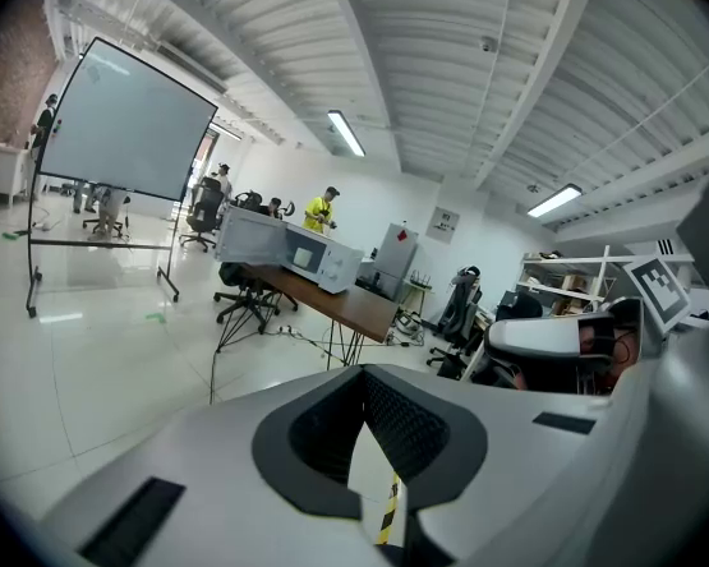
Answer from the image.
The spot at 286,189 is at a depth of 4.3 metres.
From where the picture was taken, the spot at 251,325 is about 1.6 metres away.
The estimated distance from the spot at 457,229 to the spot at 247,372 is 3.7 metres.
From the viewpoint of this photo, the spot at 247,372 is 1.2 metres away.
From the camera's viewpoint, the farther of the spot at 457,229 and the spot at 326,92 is the spot at 457,229.
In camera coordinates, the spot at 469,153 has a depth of 2.3 metres.
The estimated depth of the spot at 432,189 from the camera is 3.4 metres.
